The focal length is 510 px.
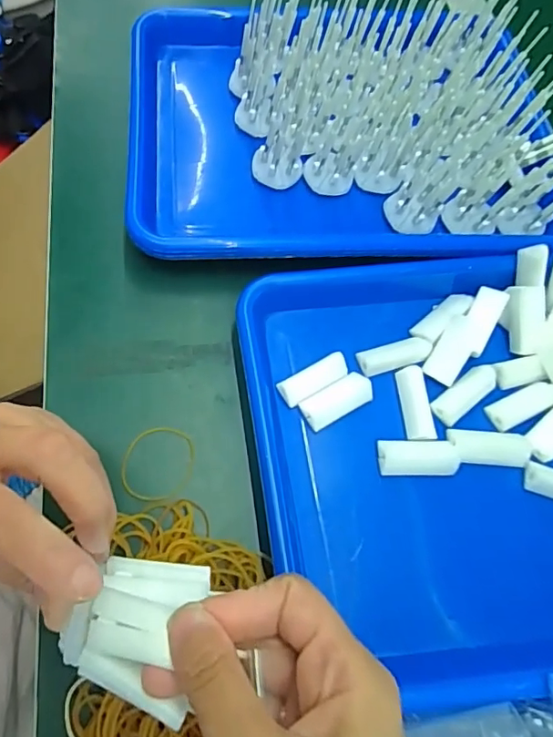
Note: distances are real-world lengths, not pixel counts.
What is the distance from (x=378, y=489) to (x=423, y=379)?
7.9 centimetres

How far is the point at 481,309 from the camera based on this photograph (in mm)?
366

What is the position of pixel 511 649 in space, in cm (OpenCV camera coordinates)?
(12.2, 15.0, 32.2)

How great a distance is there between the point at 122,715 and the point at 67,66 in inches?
24.05

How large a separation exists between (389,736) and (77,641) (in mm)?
115

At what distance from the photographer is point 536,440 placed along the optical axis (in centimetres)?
35.8

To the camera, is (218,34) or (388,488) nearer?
(388,488)

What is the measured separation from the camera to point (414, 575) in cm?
32.8

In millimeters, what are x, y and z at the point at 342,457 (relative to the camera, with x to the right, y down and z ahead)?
(37, 53, 341)

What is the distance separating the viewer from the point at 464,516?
347 millimetres

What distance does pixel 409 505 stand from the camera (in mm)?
340

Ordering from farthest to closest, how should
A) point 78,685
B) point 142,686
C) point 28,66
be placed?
point 28,66
point 78,685
point 142,686

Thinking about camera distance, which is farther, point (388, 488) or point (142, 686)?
point (388, 488)

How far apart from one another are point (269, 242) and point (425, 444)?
0.537ft

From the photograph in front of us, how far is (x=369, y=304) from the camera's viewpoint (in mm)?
381

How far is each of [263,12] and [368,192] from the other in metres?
0.167

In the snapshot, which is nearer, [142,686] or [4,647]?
[142,686]

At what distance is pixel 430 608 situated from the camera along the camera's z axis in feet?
1.061

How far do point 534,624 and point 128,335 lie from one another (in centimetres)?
29.5

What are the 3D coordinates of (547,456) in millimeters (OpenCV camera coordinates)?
(161, 50, 354)

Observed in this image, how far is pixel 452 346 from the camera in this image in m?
0.363

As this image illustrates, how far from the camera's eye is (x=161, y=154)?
378 mm

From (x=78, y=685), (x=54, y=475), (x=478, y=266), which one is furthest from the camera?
(x=478, y=266)
